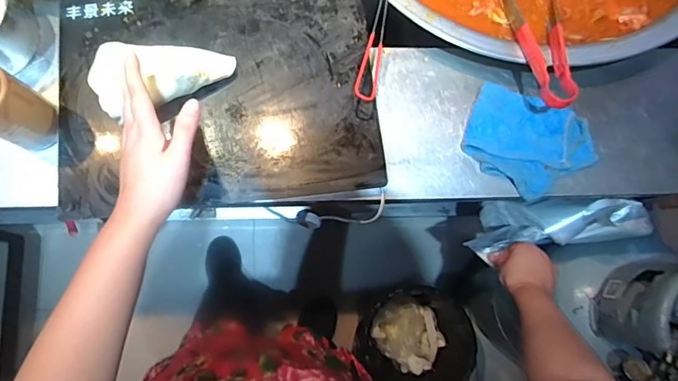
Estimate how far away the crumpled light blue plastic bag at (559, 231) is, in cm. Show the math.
Endpoints: (464, 244), (647, 210)
Actual size ~ 31.0 cm
Size in the image = sqrt((647 - 464)**2 + (244 - 210)**2) = 186 px
Focal length ~ 470 px
Depth = focal length * actual size / size in the image = 470 * 31.0 / 186 = 78.3 cm
